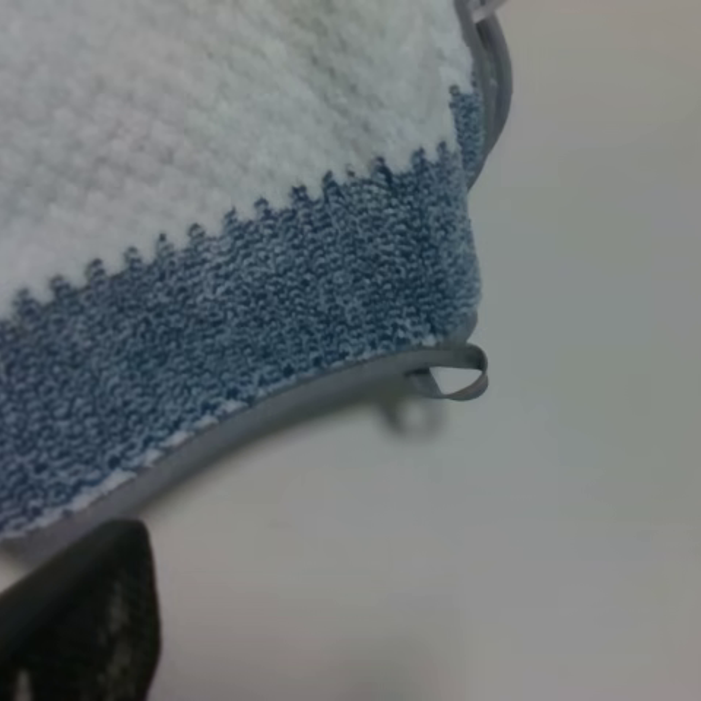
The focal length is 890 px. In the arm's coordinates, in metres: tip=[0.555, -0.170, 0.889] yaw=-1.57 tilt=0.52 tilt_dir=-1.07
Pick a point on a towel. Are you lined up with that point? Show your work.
Towel: at (235, 178)
Where the gripper would land: (253, 406)
Offset right in the picture ≈ -0.003 m
Offset up in the picture ≈ 0.056 m
Picture right, in the arm's axes = (cos(yaw), sin(yaw)) = (cos(-1.57), sin(-1.57)) = (0.001, -1.000)
Picture up, in the arm's axes = (-sin(yaw), cos(yaw)) = (1.000, 0.001)
Move = offset right · picture right + offset up · picture up = -0.003 · (0.001, -1.000) + 0.056 · (1.000, 0.001) = (0.056, 0.003) m
Goal = tip + move = (0.555, -0.170) + (0.056, 0.003) = (0.611, -0.167) m
Distance to move = √(0.056² + 0.003²) = 0.056 m
Lined up (within 0.02 m)? 0.056 ≥ 0.02, so no
